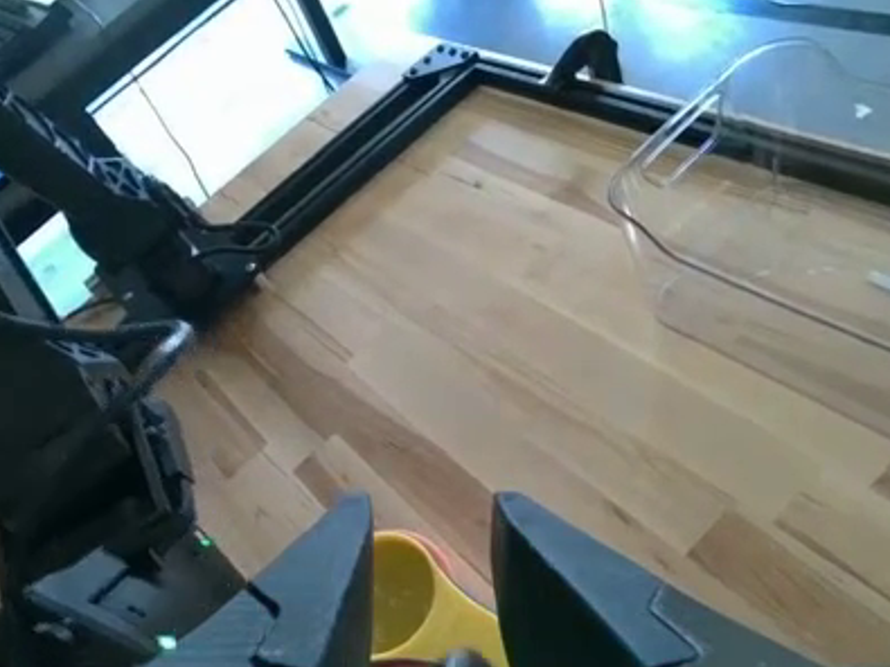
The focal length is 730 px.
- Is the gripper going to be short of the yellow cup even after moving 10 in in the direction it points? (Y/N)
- N
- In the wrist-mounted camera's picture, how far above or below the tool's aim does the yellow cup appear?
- 7.2 in down
